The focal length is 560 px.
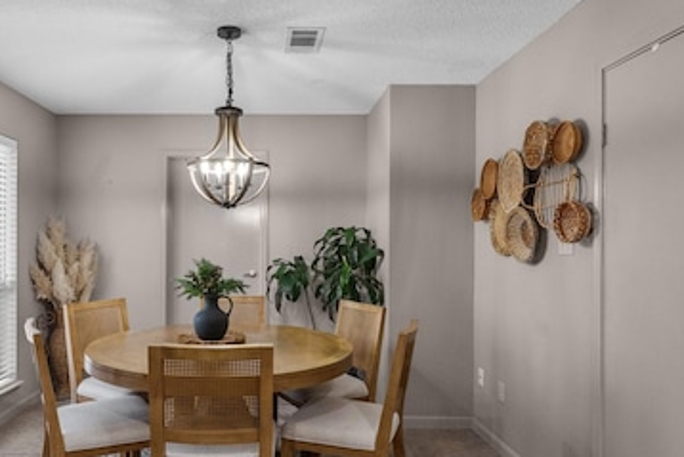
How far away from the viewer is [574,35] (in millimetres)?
2851

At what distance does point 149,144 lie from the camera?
4.75 m

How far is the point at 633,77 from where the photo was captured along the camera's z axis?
241 centimetres

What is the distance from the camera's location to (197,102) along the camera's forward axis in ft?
14.4

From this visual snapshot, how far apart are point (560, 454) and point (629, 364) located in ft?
2.52

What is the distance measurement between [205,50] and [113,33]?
54 centimetres

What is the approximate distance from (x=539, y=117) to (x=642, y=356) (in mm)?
1384

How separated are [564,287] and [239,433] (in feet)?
5.74

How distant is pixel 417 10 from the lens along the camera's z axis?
2.81m

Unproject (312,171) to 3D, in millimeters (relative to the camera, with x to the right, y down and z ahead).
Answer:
(-287, -502, 4928)

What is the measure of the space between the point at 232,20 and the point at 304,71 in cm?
97

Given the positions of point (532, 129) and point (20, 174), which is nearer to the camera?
point (532, 129)

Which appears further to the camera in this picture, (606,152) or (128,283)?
(128,283)

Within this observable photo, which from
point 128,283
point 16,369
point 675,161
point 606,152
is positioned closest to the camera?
point 675,161

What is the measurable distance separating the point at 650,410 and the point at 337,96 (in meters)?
2.96

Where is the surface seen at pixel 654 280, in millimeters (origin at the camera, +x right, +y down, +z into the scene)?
(1144, 195, 2271)

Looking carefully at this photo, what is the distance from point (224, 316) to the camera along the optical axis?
278cm

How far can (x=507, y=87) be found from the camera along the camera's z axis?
11.8 feet

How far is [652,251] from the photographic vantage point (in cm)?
228

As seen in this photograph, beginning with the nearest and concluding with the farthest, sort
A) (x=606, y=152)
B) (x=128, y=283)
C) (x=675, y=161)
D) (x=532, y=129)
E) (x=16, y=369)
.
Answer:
(x=675, y=161) → (x=606, y=152) → (x=532, y=129) → (x=16, y=369) → (x=128, y=283)

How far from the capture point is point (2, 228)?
151 inches

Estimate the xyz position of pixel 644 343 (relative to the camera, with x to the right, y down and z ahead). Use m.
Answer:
(1.14, 0.44, 2.32)
